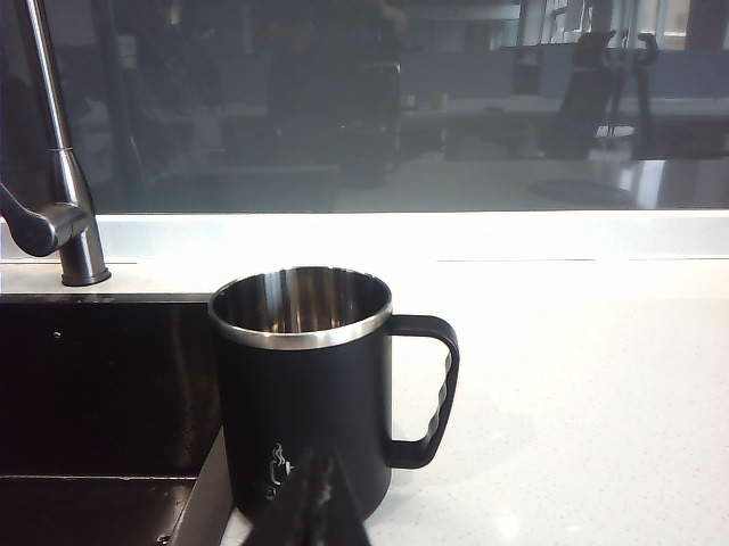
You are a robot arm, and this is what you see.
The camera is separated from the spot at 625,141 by 59 cm.
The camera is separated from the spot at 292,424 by 22 cm.
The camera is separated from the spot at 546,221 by 60 cm.
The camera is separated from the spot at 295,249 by 62 cm.
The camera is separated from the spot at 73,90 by 57 cm.
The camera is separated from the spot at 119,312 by 48 cm.
